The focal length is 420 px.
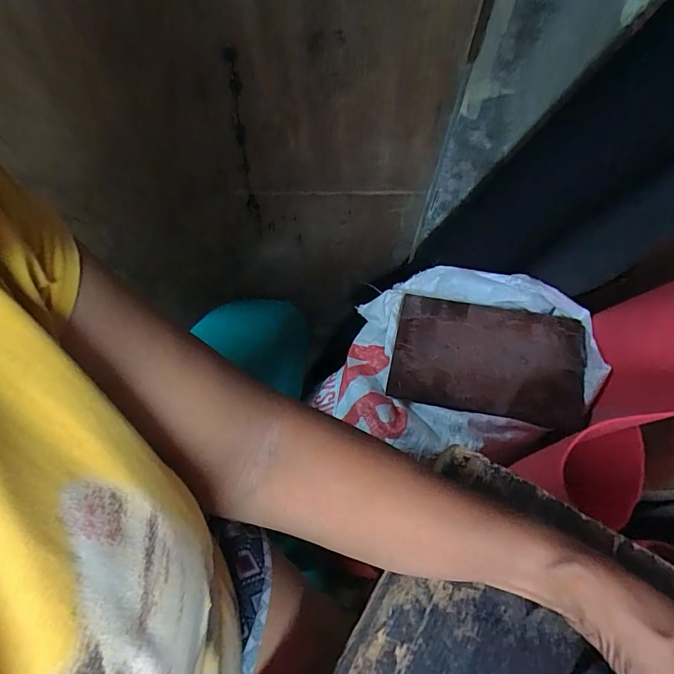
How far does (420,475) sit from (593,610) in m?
0.114

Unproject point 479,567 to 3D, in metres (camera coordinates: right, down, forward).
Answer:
(0.086, 0.140, 0.256)

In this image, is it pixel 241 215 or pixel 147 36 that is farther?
pixel 241 215

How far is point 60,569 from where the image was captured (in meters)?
0.140

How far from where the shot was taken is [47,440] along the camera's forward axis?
151 millimetres

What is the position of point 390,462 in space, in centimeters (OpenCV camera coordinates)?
(3.5, 8.2, 27.6)

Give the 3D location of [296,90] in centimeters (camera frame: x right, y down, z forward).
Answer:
(-7.1, -43.0, 73.5)

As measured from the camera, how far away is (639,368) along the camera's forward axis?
0.554 metres

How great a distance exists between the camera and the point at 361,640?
264 millimetres

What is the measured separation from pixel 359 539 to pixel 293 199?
2.213ft

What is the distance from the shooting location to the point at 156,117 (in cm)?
68.2

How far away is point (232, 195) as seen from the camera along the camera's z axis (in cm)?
82.4

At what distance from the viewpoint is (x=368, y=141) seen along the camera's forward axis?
2.529 ft

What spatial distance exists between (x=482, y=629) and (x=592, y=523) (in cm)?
11.3

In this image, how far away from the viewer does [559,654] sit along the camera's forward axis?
26.5 centimetres

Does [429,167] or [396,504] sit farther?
[429,167]

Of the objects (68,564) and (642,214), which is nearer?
(68,564)

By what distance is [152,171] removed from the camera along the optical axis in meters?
0.789

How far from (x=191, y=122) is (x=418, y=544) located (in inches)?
27.71

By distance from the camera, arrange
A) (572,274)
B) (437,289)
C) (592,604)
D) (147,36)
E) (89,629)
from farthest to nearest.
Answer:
(437,289) > (572,274) > (147,36) > (592,604) > (89,629)

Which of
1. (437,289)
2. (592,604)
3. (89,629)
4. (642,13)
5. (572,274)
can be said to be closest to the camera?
(89,629)

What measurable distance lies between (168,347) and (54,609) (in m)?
0.117

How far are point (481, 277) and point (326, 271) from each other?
1.424 feet
